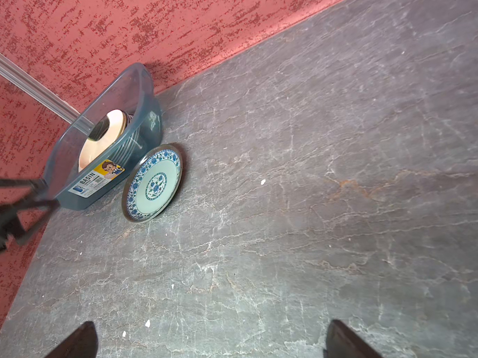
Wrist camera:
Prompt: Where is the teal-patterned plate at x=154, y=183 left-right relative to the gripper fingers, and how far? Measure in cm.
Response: left by 9.5

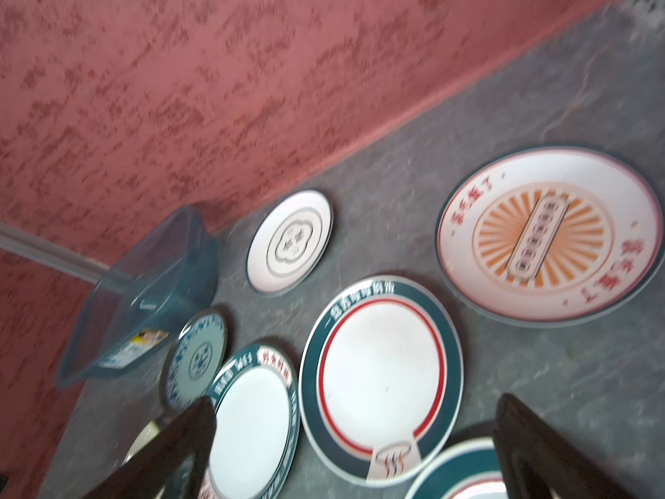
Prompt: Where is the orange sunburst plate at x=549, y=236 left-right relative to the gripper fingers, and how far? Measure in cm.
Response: right by 18.8

